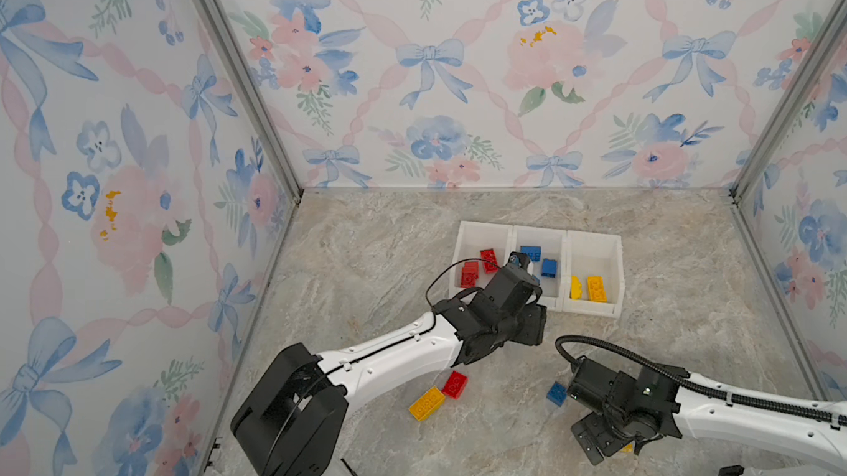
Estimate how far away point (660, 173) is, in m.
1.23
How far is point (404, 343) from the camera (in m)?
0.54
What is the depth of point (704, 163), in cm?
120.9
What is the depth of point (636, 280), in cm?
106.3
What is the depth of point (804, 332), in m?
1.02
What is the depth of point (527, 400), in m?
0.89
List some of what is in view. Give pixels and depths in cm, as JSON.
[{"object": "yellow lego brick", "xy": [431, 400], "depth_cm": 86.7}]
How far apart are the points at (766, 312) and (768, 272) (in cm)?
15.7
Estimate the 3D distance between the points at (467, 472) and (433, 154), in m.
0.73
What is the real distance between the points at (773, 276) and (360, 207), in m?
1.04
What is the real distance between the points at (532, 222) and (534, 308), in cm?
44.0
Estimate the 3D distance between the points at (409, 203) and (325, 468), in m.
0.81
